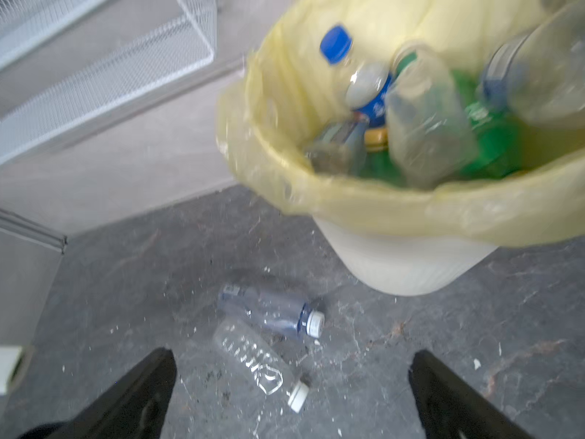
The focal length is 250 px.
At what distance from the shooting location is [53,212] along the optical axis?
66.2 centimetres

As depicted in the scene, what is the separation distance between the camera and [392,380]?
0.331 metres

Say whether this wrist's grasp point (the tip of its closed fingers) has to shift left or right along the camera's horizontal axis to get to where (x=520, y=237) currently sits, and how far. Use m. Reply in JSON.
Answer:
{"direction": "right", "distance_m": 0.108}

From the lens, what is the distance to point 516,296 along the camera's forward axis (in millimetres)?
326

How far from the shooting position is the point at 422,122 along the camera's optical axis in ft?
0.718

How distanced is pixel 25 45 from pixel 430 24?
410mm

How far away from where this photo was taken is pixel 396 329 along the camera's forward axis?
13.95 inches

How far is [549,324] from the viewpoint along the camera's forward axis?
304 millimetres

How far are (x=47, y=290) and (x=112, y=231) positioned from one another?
28.1cm

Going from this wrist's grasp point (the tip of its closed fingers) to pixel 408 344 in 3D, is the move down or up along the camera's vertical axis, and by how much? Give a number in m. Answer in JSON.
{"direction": "down", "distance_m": 0.113}

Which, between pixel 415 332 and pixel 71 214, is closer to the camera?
pixel 415 332

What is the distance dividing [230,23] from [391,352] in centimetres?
49.3

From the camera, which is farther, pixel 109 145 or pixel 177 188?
pixel 177 188

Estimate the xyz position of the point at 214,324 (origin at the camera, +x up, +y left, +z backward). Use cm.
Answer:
(-18.1, 14.5, -45.3)

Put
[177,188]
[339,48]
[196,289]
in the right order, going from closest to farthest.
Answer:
1. [339,48]
2. [196,289]
3. [177,188]

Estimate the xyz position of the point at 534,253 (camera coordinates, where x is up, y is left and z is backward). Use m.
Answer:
(-0.044, -0.333, -0.339)

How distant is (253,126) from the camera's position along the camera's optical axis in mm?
180

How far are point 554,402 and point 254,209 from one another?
1.657 ft

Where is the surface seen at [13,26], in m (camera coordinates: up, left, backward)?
(0.199, 0.305, -0.269)

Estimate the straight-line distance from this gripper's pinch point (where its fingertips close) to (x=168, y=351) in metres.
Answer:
0.044

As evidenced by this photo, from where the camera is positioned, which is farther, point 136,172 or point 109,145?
point 136,172

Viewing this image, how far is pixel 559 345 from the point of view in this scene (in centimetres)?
29.4

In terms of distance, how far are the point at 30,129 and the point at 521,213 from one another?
55.9cm

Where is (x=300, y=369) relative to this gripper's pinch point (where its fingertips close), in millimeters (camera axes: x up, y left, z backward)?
(-164, -13, -280)

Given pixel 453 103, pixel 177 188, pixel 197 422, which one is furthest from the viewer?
pixel 177 188

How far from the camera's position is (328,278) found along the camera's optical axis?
41.9 centimetres

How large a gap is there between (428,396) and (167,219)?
645 millimetres
